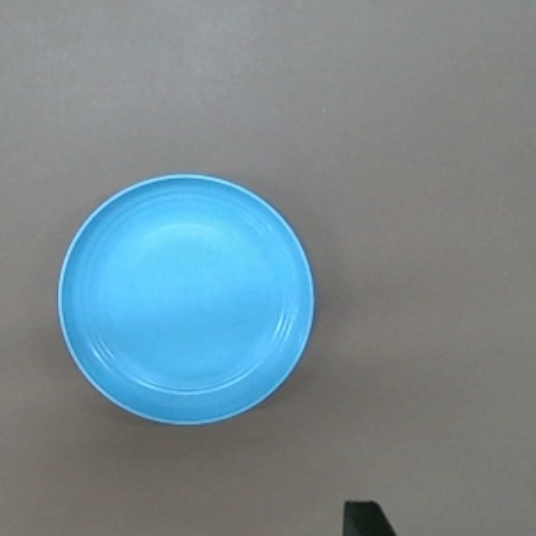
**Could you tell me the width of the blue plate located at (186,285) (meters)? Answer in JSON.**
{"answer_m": 0.20}

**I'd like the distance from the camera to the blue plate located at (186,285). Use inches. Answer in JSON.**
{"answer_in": 22}

